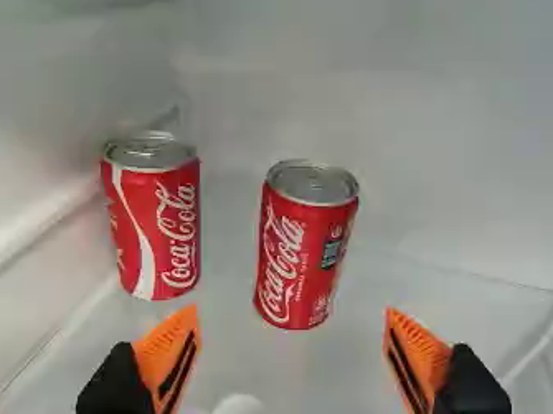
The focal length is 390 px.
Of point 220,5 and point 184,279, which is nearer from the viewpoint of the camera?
point 184,279

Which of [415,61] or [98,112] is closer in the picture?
[98,112]

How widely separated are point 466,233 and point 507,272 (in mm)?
57

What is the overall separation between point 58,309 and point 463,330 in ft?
1.18

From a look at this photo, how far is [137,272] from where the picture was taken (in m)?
0.26

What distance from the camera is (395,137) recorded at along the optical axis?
31.7 cm

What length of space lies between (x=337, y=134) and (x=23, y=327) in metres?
0.26

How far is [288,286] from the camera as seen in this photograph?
0.809ft

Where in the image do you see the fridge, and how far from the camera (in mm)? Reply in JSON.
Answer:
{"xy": [459, 89], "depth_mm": 291}

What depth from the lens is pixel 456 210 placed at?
330 millimetres

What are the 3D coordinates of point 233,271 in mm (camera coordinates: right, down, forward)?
(-44, 69, 409)

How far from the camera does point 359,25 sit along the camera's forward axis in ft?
0.95

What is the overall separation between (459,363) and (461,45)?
0.24 meters

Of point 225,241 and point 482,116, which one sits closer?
point 482,116

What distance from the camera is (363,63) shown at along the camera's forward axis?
0.988 feet

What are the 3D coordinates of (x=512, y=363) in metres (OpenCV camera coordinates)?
(0.247, 0.164, 0.381)

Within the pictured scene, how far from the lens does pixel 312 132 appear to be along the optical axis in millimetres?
333

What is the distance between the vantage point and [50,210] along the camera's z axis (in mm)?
223

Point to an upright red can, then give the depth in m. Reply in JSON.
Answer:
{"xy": [306, 243], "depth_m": 0.231}
